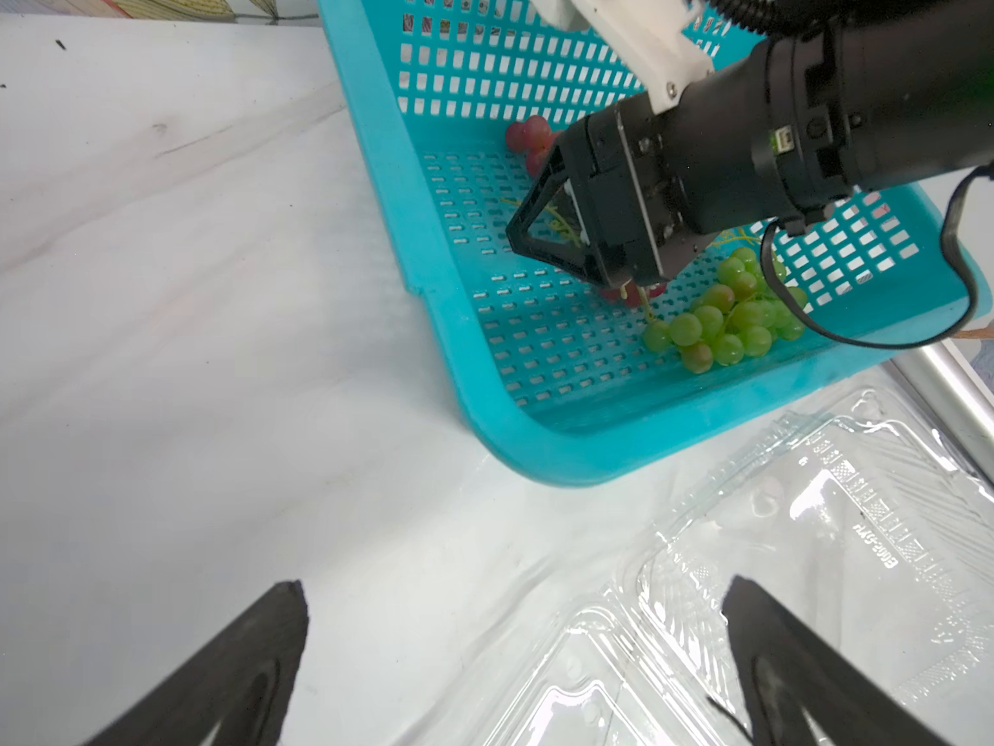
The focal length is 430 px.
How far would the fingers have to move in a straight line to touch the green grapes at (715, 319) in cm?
22cm
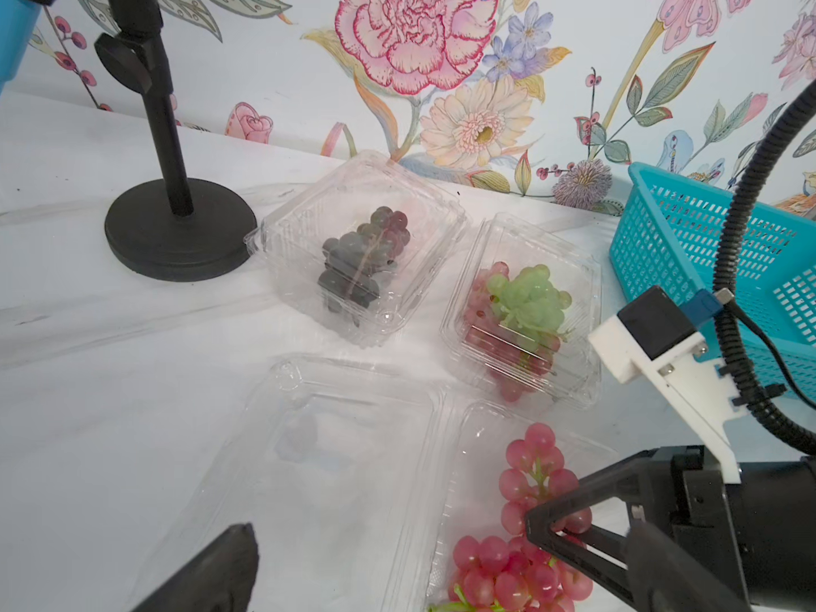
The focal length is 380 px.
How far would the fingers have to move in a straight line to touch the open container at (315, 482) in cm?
18cm
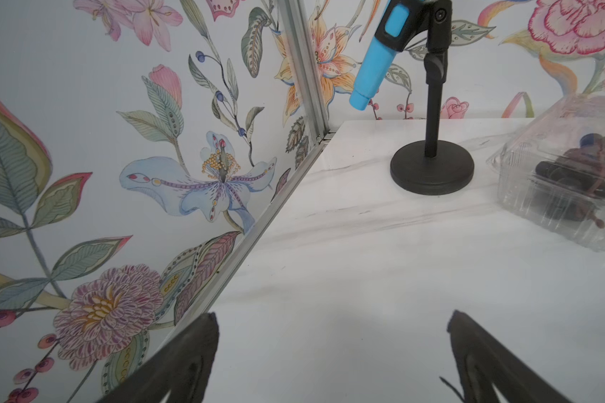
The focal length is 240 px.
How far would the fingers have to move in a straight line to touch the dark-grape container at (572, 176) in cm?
25cm
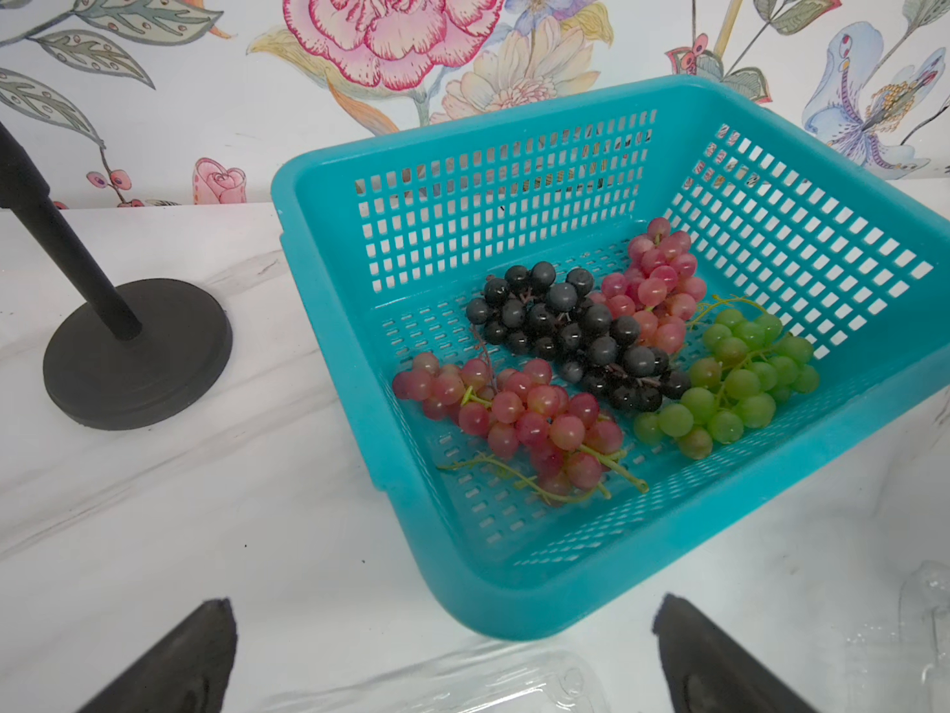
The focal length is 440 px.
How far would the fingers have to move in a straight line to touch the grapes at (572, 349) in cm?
21cm
